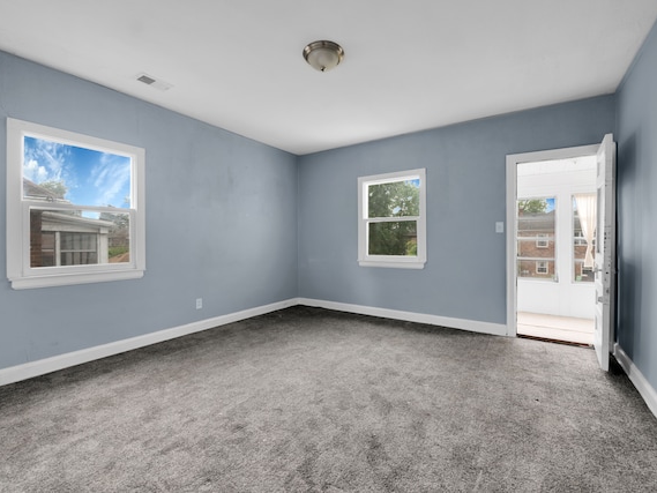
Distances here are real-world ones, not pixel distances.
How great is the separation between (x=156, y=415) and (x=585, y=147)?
4.52 meters

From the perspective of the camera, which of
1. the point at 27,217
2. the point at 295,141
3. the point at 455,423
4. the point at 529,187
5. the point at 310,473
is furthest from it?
the point at 529,187

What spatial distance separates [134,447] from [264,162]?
13.1ft

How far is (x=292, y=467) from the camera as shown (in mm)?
1637

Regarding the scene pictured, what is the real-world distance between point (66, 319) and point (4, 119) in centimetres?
167

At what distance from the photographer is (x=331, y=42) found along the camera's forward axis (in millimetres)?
2456

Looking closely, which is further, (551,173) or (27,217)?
(551,173)

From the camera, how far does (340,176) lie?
519cm

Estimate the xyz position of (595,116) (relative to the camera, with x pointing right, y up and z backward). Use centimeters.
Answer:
(271, 133, -346)

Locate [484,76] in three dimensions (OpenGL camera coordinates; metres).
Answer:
(1.39, 1.52, -3.01)

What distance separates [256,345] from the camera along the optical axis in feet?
11.5

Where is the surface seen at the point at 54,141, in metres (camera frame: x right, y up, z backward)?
(-2.39, 0.92, -2.83)

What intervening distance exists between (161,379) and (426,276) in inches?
129

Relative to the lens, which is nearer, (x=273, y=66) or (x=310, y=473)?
(x=310, y=473)

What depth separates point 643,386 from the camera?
240 cm

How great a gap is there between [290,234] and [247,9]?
365 cm

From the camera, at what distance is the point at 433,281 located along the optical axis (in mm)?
4407

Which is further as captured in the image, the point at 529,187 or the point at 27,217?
the point at 529,187

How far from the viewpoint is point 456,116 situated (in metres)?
3.93

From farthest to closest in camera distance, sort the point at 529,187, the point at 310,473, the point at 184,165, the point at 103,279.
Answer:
the point at 529,187, the point at 184,165, the point at 103,279, the point at 310,473

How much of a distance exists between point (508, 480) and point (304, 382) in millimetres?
1475

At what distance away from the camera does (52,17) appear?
84.2 inches

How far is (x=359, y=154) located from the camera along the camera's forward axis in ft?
16.4
